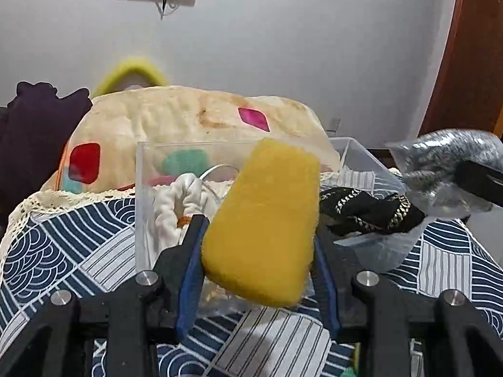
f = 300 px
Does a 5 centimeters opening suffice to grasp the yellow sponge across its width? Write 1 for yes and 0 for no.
1
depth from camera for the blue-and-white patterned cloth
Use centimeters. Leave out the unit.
16.9
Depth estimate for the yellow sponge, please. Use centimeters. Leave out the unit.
9.9
